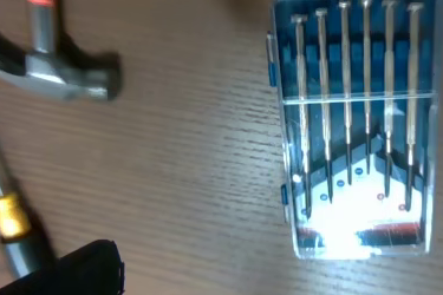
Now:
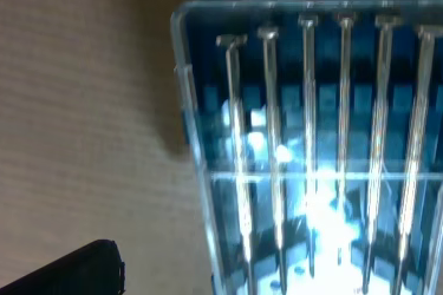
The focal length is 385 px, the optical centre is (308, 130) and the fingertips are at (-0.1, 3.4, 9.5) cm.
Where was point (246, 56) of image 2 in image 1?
[307, 27]
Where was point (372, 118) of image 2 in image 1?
[384, 63]
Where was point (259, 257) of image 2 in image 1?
[313, 170]
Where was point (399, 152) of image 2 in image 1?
[403, 85]
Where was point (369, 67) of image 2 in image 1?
[380, 31]
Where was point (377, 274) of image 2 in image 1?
[394, 178]
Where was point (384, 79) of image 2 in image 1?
[390, 38]
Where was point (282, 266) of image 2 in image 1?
[329, 177]
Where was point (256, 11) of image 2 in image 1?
out of view
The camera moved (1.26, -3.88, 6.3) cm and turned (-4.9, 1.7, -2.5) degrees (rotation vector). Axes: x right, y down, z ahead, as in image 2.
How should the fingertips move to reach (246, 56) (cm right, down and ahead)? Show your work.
In image 1: (307, 27)
Lens distortion: small
Without the rotation = (307, 27) rotated by (4.9, -1.7, 2.5) degrees = (301, -9)
Disparity in y = -9 - 56 = -65 px
Pixels from centre = -9 - 130 = -139 px
Depth = (focal length * move down - pixels from centre * move ahead) / disparity = (385 * (-3.88) - (-139) * 6.3) / (-65) = (-1493.8 - (-875.7)) / (-65) = -618.1 / (-65) = 9.5 cm
Right of the camera = (x - centre x) * depth / focal length = (246 - 308) * 9.5 / 385 = -1.5 cm
Down from the camera = (y - centre y) * depth / focal length = (56 - 130) * 9.5 / 385 = -1.8 cm
From the fingertips = (right, down, depth) - fingertips = (-1.5, -1.8, 9.5) - (-0.1, 3.4, 9.5) = (-1.4, -5.2, 0.0) cm
Would the fingertips close on that exact spot? no
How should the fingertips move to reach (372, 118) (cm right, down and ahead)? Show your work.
In image 1: (384, 63)
Lens distortion: small
Without the rotation = (384, 63) rotated by (4.9, -1.7, 2.5) degrees = (377, 32)
Disparity in y = 32 - 118 = -86 px
Pixels from centre = 32 - 130 = -98 px
Depth = (focal length * move down - pixels from centre * move ahead) / disparity = (385 * (-3.88) - (-98) * 6.3) / (-86) = (-1493.8 - (-617.4)) / (-86) = -876.4 / (-86) = 10.2 cm
Right of the camera = (x - centre x) * depth / focal length = (372 - 308) * 10.2 / 385 = 1.7 cm
Down from the camera = (y - centre y) * depth / focal length = (118 - 130) * 10.2 / 385 = -0.3 cm
From the fingertips = (right, down, depth) - fingertips = (1.7, -0.3, 10.2) - (-0.1, 3.4, 9.5) = (1.8, -3.7, 0.7) cm
Would the fingertips close on that exact spot? no
